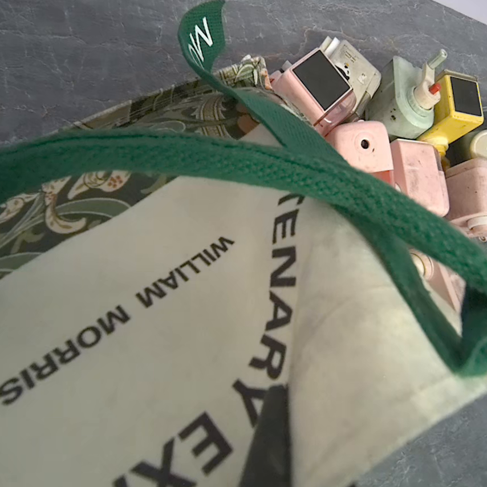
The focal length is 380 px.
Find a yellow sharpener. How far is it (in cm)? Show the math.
Pixel: (458, 110)
Edge pixels: (433, 109), (481, 124)
Size in pixels = sqrt((481 - 433)^2 + (124 - 109)^2) = 50 px
Actual size ≈ 5.4 cm
Depth = focal length * actual size / size in pixels = 380 * 5.4 / 50 = 41.0 cm
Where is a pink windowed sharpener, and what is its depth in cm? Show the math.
Pixel: (313, 86)
Edge pixels: (292, 65), (342, 122)
Size in pixels = sqrt((342 - 292)^2 + (122 - 65)^2) = 76 px
Actual size ≈ 6.4 cm
Depth = focal length * actual size / size in pixels = 380 * 6.4 / 76 = 32.0 cm
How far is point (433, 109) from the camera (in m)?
0.407
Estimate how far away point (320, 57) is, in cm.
33.2
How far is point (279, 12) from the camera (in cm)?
45.2
